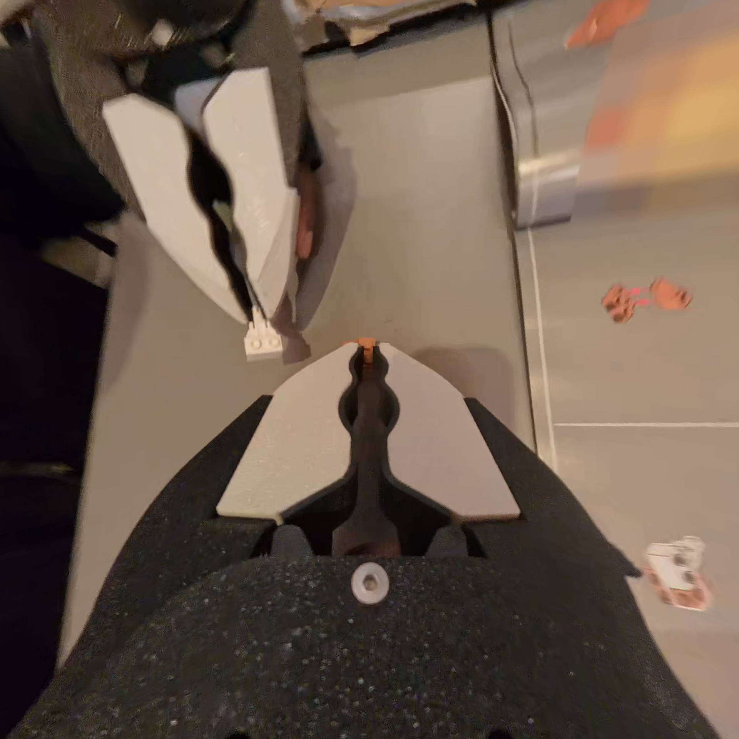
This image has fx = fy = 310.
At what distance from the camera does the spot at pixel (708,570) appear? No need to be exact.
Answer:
4 inches
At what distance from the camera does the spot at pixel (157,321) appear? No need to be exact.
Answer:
9 inches
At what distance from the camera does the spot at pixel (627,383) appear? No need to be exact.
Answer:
5 inches
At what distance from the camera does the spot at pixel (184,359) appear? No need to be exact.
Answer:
8 inches
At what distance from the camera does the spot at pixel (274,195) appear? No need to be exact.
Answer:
5 inches
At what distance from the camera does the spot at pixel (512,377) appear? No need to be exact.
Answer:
5 inches
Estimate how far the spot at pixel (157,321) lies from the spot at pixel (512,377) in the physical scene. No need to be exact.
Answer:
9 inches
